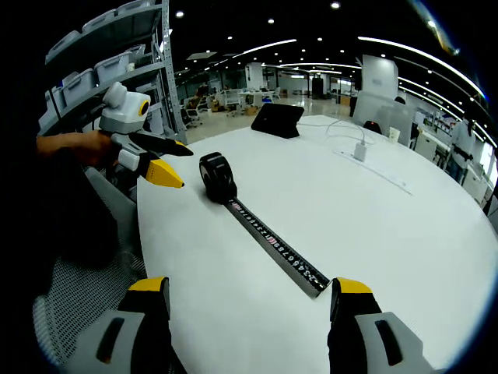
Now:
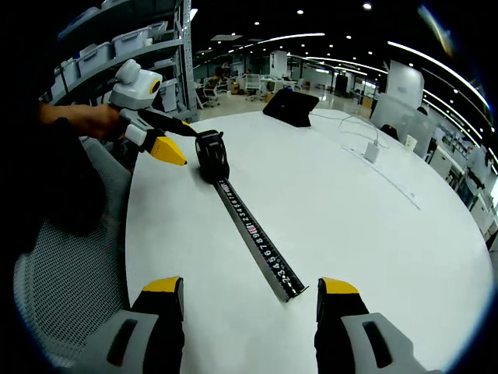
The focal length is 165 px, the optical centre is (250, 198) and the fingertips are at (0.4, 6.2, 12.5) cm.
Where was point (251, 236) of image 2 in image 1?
[273, 246]
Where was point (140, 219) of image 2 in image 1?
[155, 246]
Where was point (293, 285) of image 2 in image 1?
[320, 281]
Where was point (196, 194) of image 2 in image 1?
[209, 216]
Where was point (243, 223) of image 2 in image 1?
[262, 236]
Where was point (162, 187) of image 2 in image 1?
[173, 213]
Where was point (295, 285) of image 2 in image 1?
[322, 281]
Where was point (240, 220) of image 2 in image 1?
[260, 234]
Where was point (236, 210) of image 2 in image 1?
[253, 226]
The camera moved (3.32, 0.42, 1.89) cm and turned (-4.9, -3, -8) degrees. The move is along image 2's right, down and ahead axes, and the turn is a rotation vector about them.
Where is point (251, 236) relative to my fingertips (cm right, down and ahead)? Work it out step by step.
In image 1: (273, 246)
Lens distortion: small
Without the rotation = (273, 246) rotated by (4.9, 3, 8) degrees = (275, 235)
Parallax in x = 275 - 251 = 24 px
Pixels from centre = 275 - 250 = 25 px
Depth = (focal length · move right - pixels from centre · move ahead) / parallax = (165 · 3.32 - 25 · 1.89) / 24 = (547.8 - 47.25) / 24 = 500.55 / 24 = 20.9 cm
Right of the camera ≈ 0.1 cm
Down from the camera ≈ 5.0 cm
From the fingertips = (right, down, depth) - fingertips = (0.1, 5.0, 20.9) - (0.4, 6.2, 12.5) = (-0.3, -1.2, 8.4) cm
Between the fingers? no
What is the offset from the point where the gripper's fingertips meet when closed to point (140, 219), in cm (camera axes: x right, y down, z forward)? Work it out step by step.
In image 1: (155, 246)
Lens distortion: too large to triangulate
Estimated depth ≈ 23.6 cm
Right of the camera ≈ -18.9 cm
Down from the camera ≈ 3.7 cm
From the fingertips = (right, down, depth) - fingertips = (-18.9, 3.7, 23.6) - (0.4, 6.2, 12.5) = (-19.3, -2.5, 11.1) cm
Between the fingers? no
